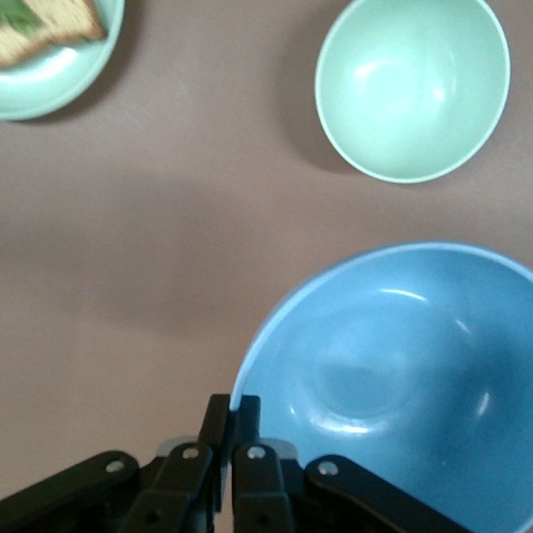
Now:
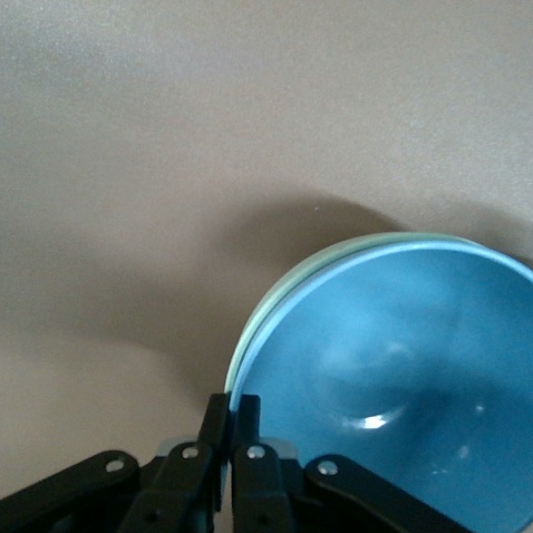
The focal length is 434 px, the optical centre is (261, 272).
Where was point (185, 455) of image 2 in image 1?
on the gripper
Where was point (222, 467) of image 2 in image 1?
on the gripper
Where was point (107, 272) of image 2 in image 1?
hidden
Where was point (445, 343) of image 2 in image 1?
out of view
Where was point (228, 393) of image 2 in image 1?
on the gripper
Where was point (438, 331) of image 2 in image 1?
out of view
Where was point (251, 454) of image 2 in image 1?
on the gripper
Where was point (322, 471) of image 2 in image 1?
on the gripper
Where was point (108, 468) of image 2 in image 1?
on the gripper
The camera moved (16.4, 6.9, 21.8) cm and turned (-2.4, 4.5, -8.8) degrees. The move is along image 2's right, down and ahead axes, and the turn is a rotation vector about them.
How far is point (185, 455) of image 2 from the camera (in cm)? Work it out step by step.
Match in image 1: it moves with the camera, so can't triangulate
Estimated depth ≈ 11.7 cm
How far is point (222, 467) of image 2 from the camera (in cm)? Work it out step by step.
Match in image 1: it moves with the camera, so can't triangulate
Estimated depth ≈ 13.7 cm
